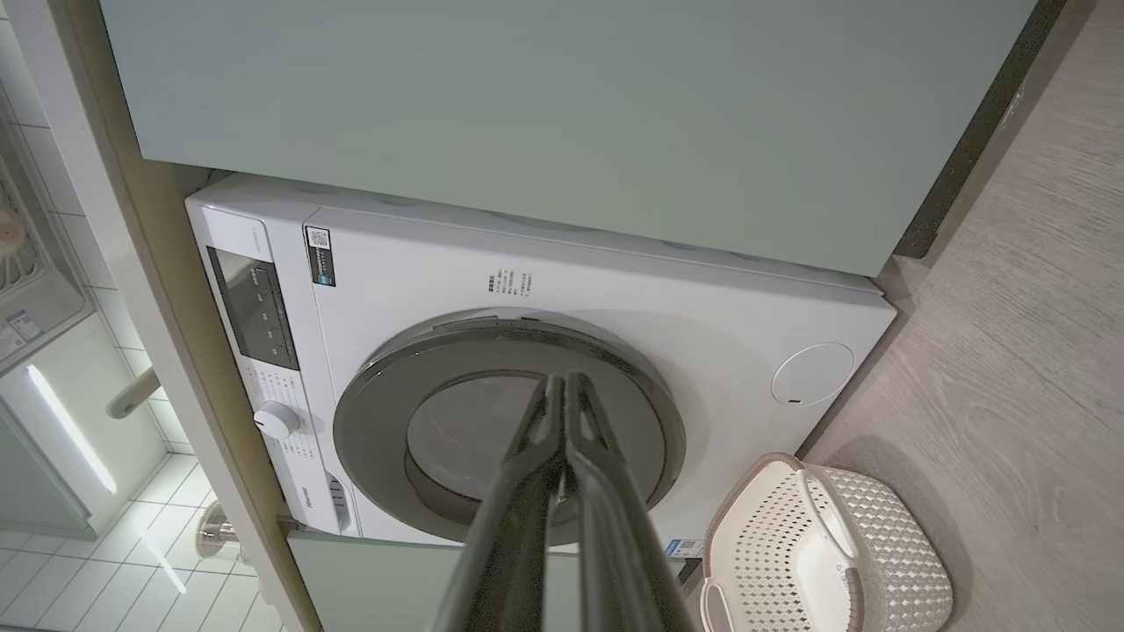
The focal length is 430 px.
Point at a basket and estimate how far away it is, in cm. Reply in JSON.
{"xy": [821, 564], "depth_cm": 61.6}
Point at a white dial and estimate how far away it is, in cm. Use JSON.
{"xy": [275, 418], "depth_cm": 58.5}
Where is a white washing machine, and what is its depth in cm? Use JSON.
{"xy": [407, 304], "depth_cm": 48.1}
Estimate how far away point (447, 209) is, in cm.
46.8
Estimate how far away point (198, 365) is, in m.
0.527
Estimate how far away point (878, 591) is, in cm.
38.3
